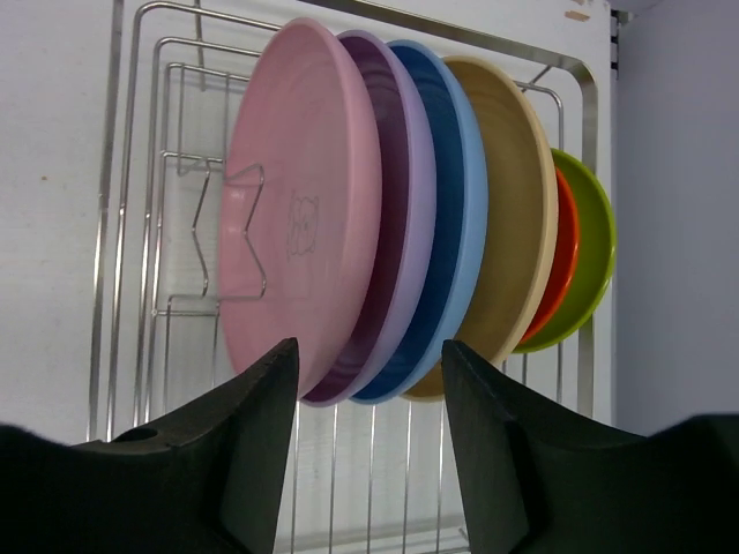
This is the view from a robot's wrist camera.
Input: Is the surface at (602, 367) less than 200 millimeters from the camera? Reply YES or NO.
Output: NO
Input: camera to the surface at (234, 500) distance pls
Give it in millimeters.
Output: approximately 74 millimeters
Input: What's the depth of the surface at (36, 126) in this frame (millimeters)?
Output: approximately 299 millimeters
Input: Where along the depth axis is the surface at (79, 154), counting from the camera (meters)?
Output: approximately 0.306 meters
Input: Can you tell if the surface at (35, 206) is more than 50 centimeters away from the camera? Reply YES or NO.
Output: NO
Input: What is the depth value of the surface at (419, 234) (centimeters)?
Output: approximately 17.7 centimeters
